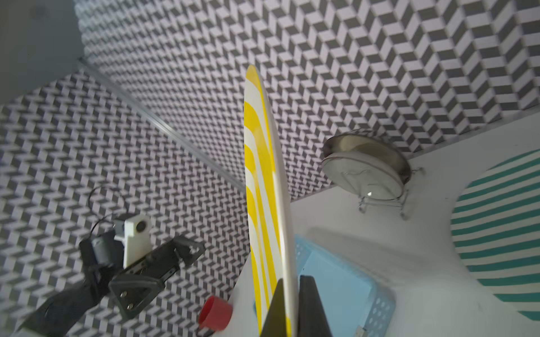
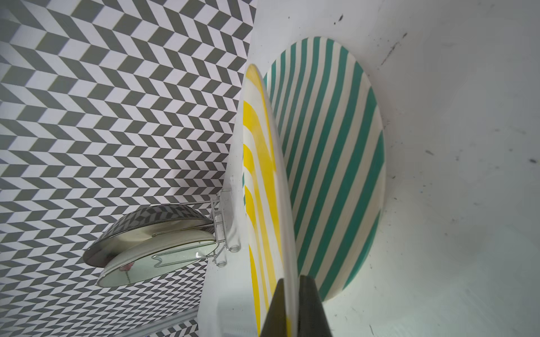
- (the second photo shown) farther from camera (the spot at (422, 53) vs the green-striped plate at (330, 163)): the green-striped plate at (330, 163)
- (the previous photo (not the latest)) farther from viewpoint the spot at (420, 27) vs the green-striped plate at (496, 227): the spot at (420, 27)
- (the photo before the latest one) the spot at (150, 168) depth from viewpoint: 73.0 cm
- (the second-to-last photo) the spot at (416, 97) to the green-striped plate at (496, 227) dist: 25.8 cm
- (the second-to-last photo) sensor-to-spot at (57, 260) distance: 54.2 cm
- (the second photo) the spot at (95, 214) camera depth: 40.4 cm
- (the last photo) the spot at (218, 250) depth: 43.0 cm
